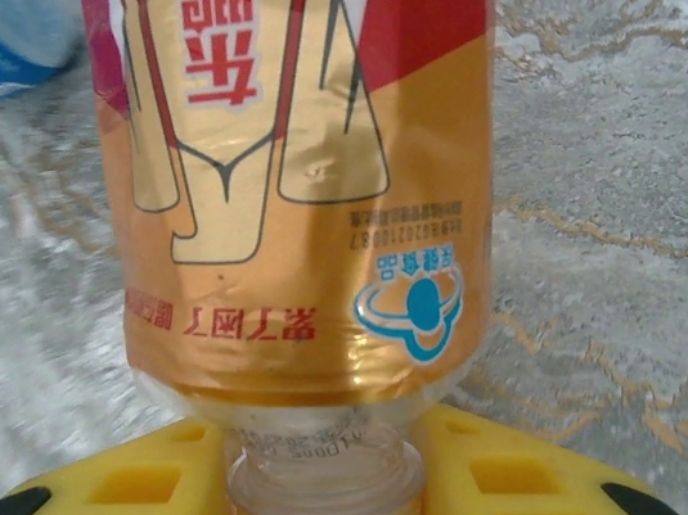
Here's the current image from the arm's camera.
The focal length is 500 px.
(1) Which object has the greater depth, the orange bottle located at (305, 166) or point (103, 247)?
Solution: point (103, 247)
(2) Which object has the greater depth, point (94, 423) or point (435, 428)?
Solution: point (94, 423)
(3) Which object has the greater depth, point (334, 140) or point (608, 122)?
Solution: point (608, 122)
